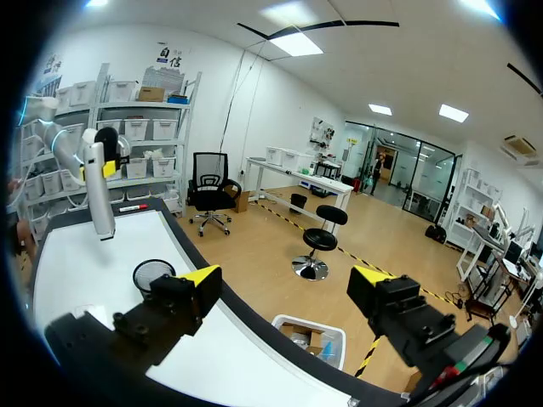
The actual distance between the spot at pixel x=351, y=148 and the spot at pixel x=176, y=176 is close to 5.39 m.
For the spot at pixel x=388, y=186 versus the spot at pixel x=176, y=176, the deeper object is the spot at pixel x=388, y=186.
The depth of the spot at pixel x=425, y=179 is 4.12 m.
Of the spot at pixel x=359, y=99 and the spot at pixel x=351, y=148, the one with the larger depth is the spot at pixel x=351, y=148.
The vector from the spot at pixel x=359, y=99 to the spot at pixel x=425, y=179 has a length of 3.33 m.
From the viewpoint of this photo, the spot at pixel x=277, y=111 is 3.24 m away.
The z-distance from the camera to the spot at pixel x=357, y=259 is 1.92 m.
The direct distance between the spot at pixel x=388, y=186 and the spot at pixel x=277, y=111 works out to 4.29 m.
